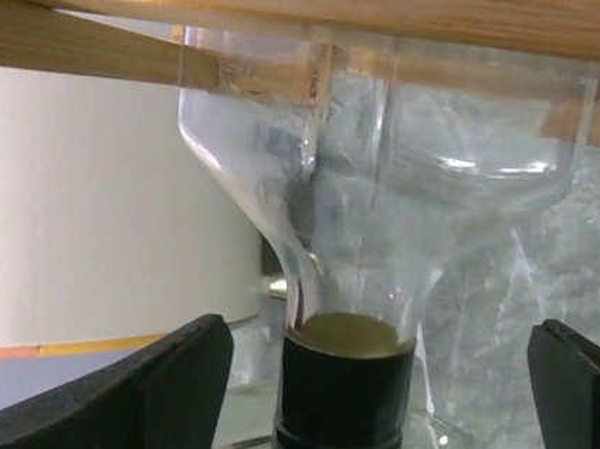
Q1. What's the depth of the point at 339,359 in this frame, in centimetres?
A1. 12.0 cm

Q2. What's the depth of the point at 237,296 in this frame, in centimetres?
A2. 39.3 cm

Q3. What's the depth of the point at 204,441 in this frame, in centimetres?
A3. 13.4 cm

Q4. What's the depth of the point at 331,251 in this frame, in centimetres?
A4. 12.3 cm

Q5. What's the depth of the point at 362,7 in this frame, in centimetres?
A5. 7.4 cm

Q6. What's the depth of the point at 101,85 in this frame, in centimetres?
A6. 33.0 cm

